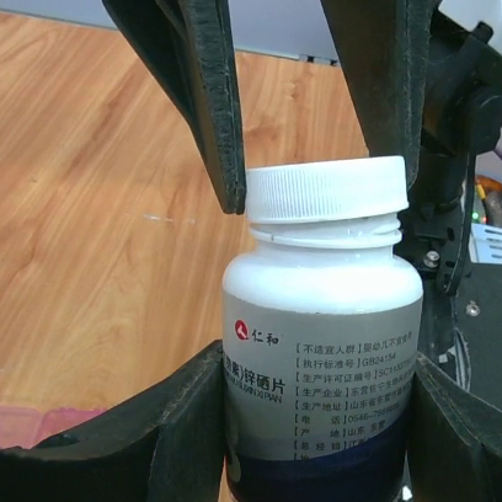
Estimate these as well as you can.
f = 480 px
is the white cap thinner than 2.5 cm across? Yes
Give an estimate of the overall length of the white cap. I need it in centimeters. 3.6 cm
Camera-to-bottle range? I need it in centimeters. 10.0 cm
